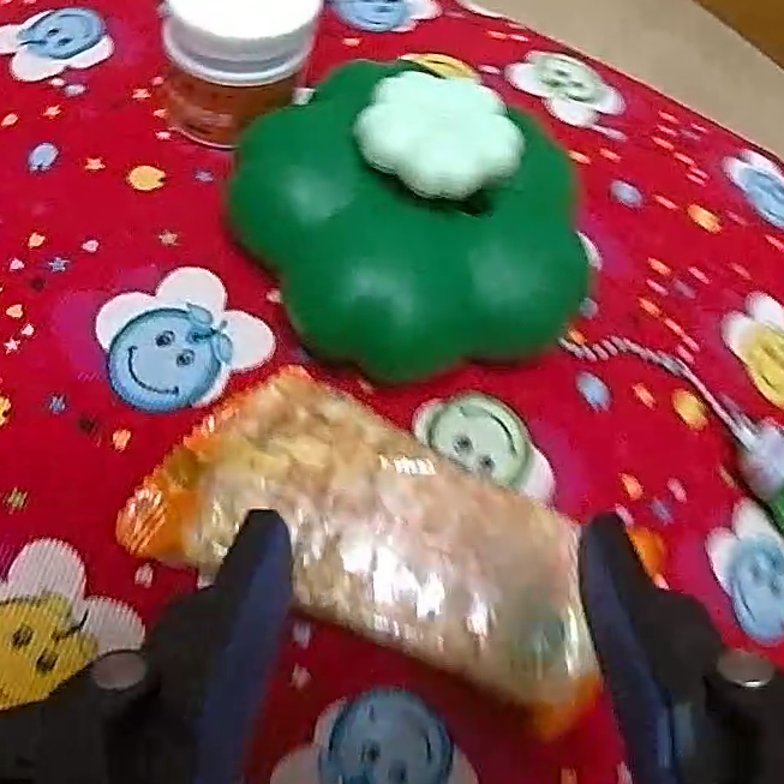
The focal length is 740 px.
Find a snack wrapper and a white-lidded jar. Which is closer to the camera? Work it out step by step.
Snack wrapper: pixel (423, 556), depth ≈ 13.5 cm
White-lidded jar: pixel (243, 9), depth ≈ 16.4 cm
Compare the depths: 13.5 < 16.4
Answer: snack wrapper
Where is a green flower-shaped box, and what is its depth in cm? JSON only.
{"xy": [402, 286], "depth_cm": 16.2}
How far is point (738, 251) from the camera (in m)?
0.233
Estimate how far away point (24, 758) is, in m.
0.063
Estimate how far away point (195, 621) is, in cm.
8.5
